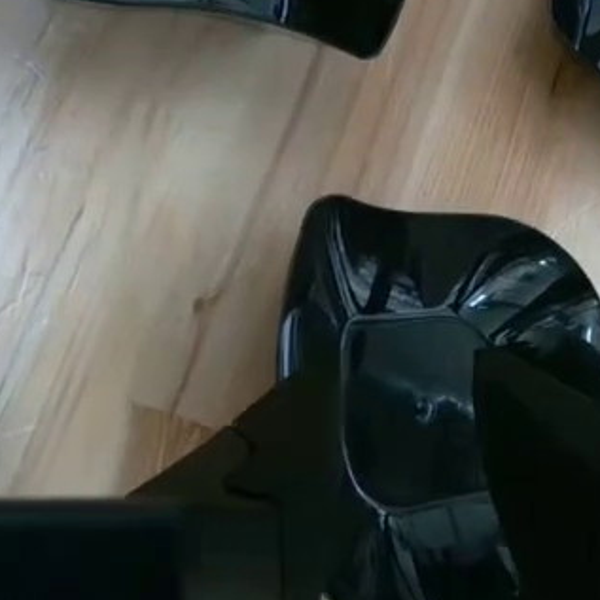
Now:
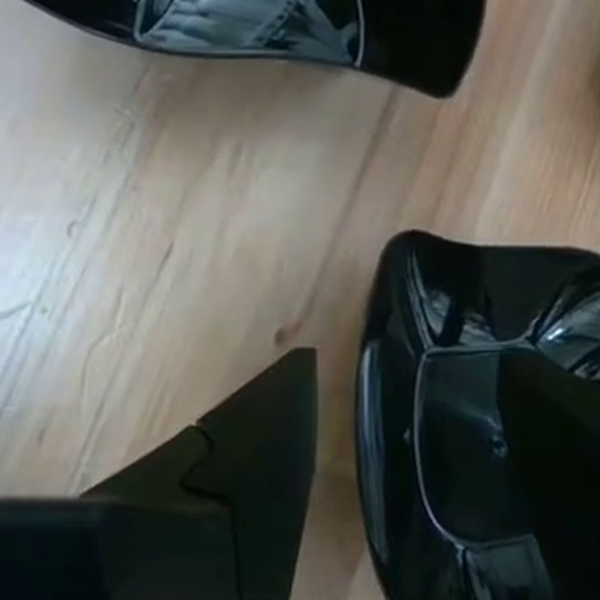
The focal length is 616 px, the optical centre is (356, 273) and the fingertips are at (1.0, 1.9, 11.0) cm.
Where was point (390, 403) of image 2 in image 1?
[311, 370]
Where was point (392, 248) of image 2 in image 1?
[315, 214]
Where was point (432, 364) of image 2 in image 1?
[357, 332]
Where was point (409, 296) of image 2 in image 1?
[332, 263]
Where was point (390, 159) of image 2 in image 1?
[315, 123]
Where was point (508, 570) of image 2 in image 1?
[429, 533]
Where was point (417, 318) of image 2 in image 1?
[340, 286]
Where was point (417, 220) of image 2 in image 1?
[341, 185]
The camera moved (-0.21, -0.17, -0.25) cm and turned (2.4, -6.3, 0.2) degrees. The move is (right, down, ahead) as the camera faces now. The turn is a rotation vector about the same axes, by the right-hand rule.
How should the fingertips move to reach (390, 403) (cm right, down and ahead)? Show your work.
Match in image 1: (311, 370)
Lens distortion: small
Corrected for the turn = (311, 370) rotated by (-2.4, 6.3, -0.2) degrees = (379, 396)
Disparity in x = 379 - 390 = -11 px
Pixels from centre = 379 - 356 = 23 px
Depth = (focal length * move right - pixels from centre * move ahead) / disparity = (616 * (-0.21) - 23 * (-0.25)) / (-11) = (-129.36 - (-5.75)) / (-11) = -123.61 / (-11) = 11.2 cm
Right of the camera = (x - centre x) * depth / focal length = (390 - 356) * 11.2 / 616 = 0.6 cm
Down from the camera = (y - centre y) * depth / focal length = (403 - 273) * 11.2 / 616 = 2.4 cm
From the fingertips = (right, down, depth) - fingertips = (0.6, 2.4, 11.2) - (1.0, 1.9, 11.0) = (-0.4, 0.5, 0.2) cm
Would closing now pinch that exact spot? yes
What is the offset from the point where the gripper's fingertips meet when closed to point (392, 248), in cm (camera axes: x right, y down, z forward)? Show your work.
Match in image 1: (315, 214)
Lens distortion: small
Corrected for the turn = (315, 214) rotated by (-2.4, 6.3, -0.2) degrees = (383, 240)
Disparity in x = 383 - 392 = -9 px, too small to triangulate
Estimated depth ≈ 12.7 cm
Right of the camera = (x - centre x) * depth / focal length = (392 - 356) * 12.7 / 616 = 0.7 cm
Down from the camera = (y - centre y) * depth / focal length = (248 - 273) * 12.7 / 616 = -0.5 cm
From the fingertips = (right, down, depth) - fingertips = (0.7, -0.5, 12.7) - (1.0, 1.9, 11.0) = (-0.3, -2.4, 1.7) cm
Would closing now pinch that exact spot? no
